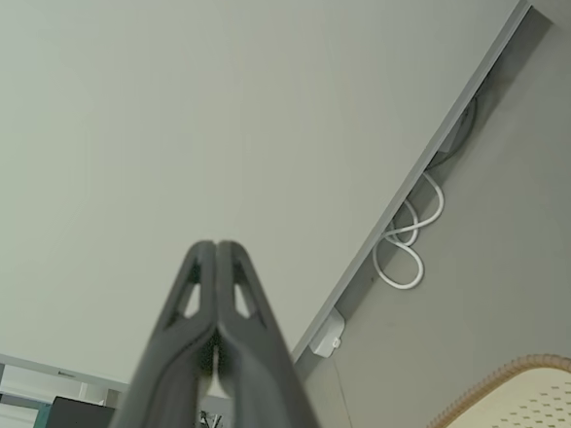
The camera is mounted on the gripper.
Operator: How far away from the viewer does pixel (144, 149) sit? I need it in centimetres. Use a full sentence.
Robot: Measured from the camera, pixel (144, 149) is 71 cm away.
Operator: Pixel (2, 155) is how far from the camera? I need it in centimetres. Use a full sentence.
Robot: Pixel (2, 155) lies at roughly 67 cm from the camera.
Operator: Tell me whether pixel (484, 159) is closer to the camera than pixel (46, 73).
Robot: No
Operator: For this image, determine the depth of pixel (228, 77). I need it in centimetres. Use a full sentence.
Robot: The distance from the camera to pixel (228, 77) is 68 cm.
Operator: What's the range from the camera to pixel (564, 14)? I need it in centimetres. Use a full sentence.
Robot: The range from the camera to pixel (564, 14) is 37 cm.
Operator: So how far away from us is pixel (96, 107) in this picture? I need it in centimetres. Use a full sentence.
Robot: Pixel (96, 107) has a depth from the camera of 66 cm.
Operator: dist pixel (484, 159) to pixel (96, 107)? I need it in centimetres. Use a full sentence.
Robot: Pixel (484, 159) and pixel (96, 107) are 60 cm apart.
